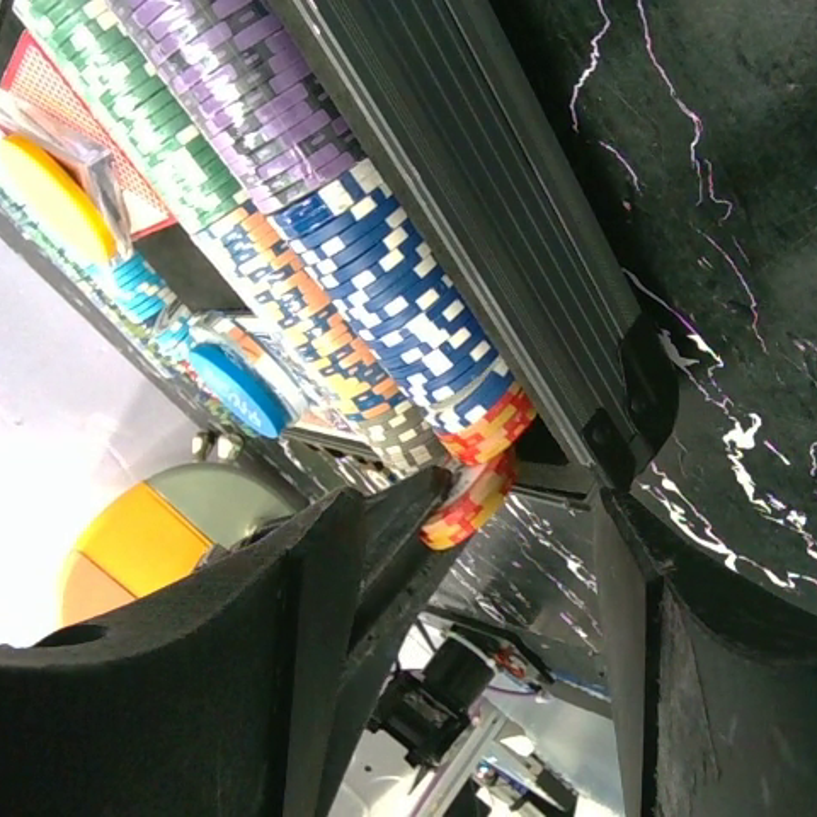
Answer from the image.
> Which is closer to the end-of-arm tool, the yellow disc at (58, 203) or the blue disc at (249, 399)?
Measured against the yellow disc at (58, 203) and the blue disc at (249, 399), the gripper tips sit closer to the blue disc.
